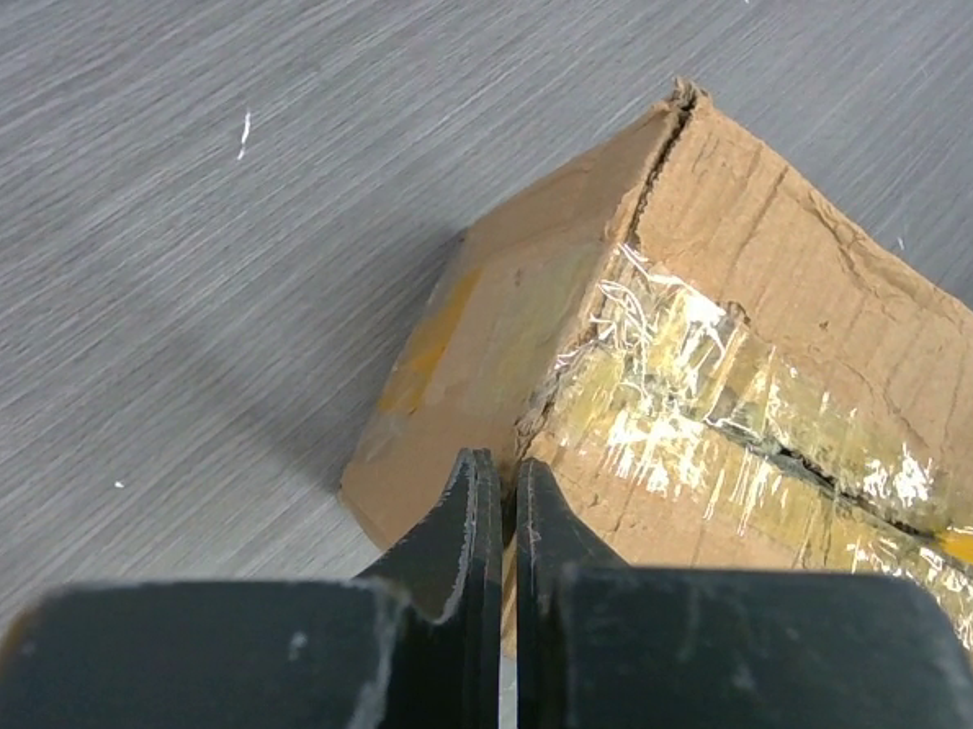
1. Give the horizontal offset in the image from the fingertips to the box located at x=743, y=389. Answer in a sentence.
That's 6.3 cm to the right.
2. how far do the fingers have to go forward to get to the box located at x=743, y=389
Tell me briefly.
Roughly 2.6 cm ahead of the tips.
